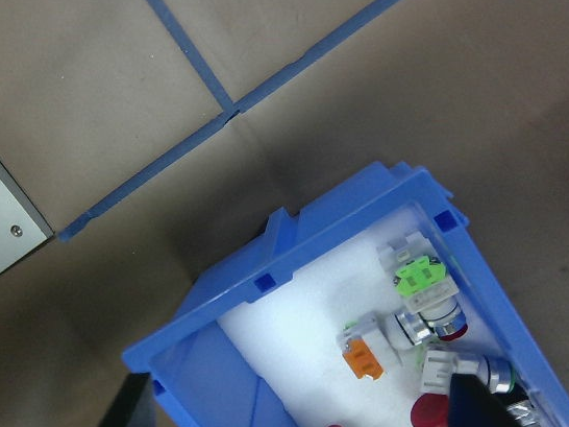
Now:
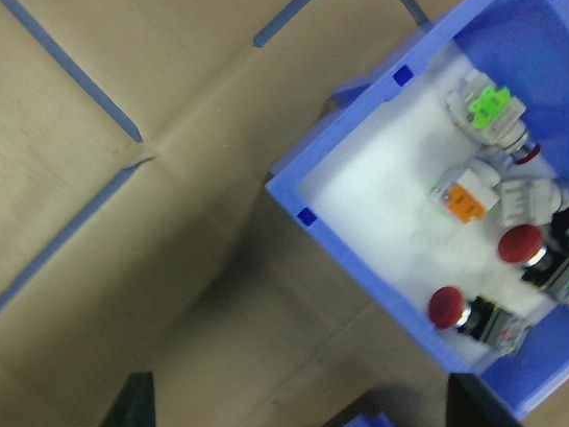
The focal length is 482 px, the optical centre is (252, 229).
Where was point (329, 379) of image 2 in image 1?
out of view
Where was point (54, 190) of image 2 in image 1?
out of view
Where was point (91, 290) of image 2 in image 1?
[438, 57]
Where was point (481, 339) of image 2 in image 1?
out of view
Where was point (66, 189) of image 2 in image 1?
out of view
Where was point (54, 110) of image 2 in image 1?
out of view
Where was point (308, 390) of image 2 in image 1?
out of view
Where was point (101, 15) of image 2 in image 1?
out of view
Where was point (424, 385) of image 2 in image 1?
out of view
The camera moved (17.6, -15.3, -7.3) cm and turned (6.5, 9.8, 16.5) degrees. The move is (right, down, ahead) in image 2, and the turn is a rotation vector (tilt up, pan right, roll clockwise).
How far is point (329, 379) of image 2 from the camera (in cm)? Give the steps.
In image 1: out of view, so can't triangulate
Depth by eye ≈ 45.2 cm
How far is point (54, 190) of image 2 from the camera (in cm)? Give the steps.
In image 1: out of view, so can't triangulate
Depth by eye ≈ 40.3 cm
